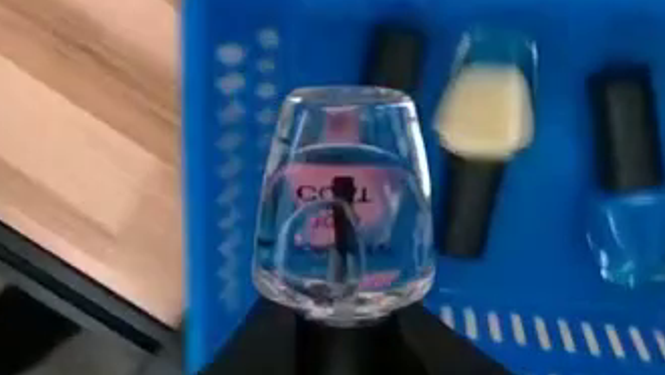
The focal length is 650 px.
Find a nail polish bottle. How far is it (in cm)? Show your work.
Location: (633, 210)
Edge pixels: (634, 65), (634, 285)
Size in the image = 285 - 65 = 220 px
Physical size ≈ 6.0 cm
Distance from the camera = focal length · physical size / size in the image = 650 · 6.0 / 220 = 17.7 cm
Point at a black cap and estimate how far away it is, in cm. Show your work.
Location: (625, 117)
Edge pixels: (620, 64), (632, 191)
Size in the image = √((632 - 620)² + (191 - 64)²) = 128 px
Physical size ≈ 3.3 cm
Distance from the camera = focal length · physical size / size in the image = 650 · 3.3 / 128 = 16.8 cm
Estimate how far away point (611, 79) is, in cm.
16.7
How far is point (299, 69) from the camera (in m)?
0.188
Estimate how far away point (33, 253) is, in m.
0.233
